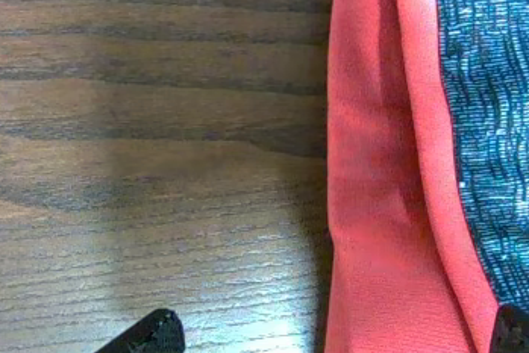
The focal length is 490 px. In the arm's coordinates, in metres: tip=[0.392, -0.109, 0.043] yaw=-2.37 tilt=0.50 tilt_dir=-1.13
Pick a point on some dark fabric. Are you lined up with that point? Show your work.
Dark fabric: at (510, 68)
Where the gripper would land: (290, 274)
Error right in the image ≈ 0.058 m
Error up in the image ≈ 0.061 m
Image right, in the arm's axes = (cos(yaw), sin(yaw)) = (cos(-2.37), sin(-2.37)) = (-0.717, -0.697)
Image up, in the arm's axes = (-sin(yaw), cos(yaw)) = (0.697, -0.717)
Move = error right × image right + error up × image up = 0.058 × (-0.717, -0.697) + 0.061 × (0.697, -0.717) = (0.001, -0.084) m
New position = tip + move = (0.392, -0.109) + (0.001, -0.084) = (0.393, -0.193) m
Distance to move = √(0.001² + (-0.084)²) = 0.084 m
Lined up (within 0.02 m)? 0.084 ≥ 0.02, so no
